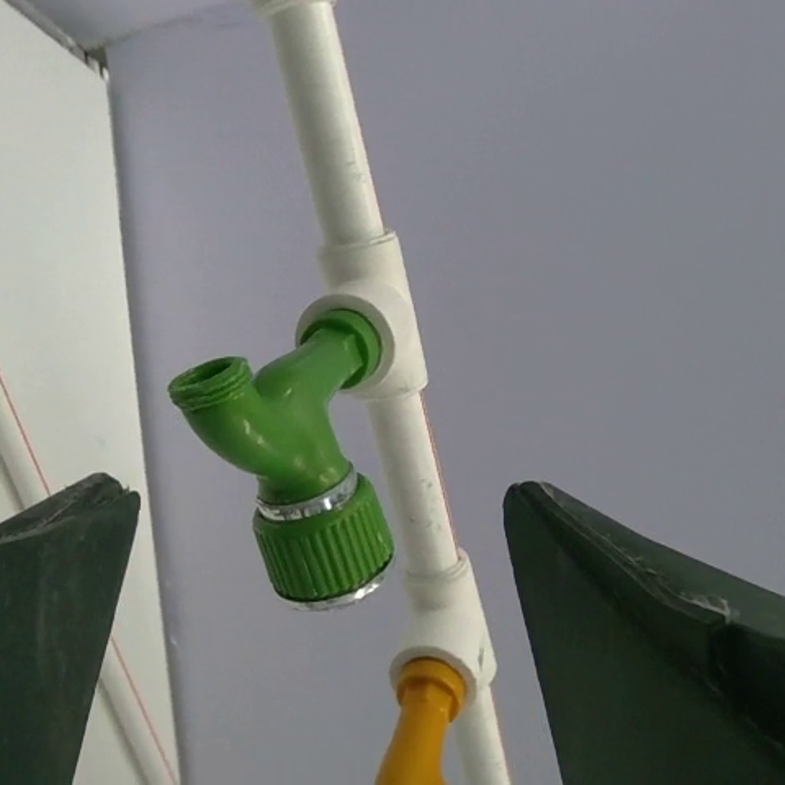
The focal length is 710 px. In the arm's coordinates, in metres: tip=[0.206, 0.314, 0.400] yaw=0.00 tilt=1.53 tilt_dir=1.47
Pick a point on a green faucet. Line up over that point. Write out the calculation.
Green faucet: at (255, 416)
Spot straight below the gripper: left of the picture
Offset right in the picture ≈ 0.008 m
Offset up in the picture ≈ 0.024 m
Picture right, in the arm's axes = (cos(yaw), sin(yaw)) = (cos(0.00), sin(0.00)) = (1.000, 0.000)
Picture up, in the arm's axes = (-sin(yaw), cos(yaw)) = (0.000, 1.000)
Move = offset right × picture right + offset up × picture up = 0.008 × (1.000, 0.000) + 0.024 × (0.000, 1.000) = (0.008, 0.024) m
New position = tip + move = (0.206, 0.314) + (0.008, 0.024) = (0.214, 0.338) m
Length of the move = √(0.008² + 0.024²) = 0.025 m
Lined up to begin with (within 0.02 m)? 0.025 ≥ 0.02, so no
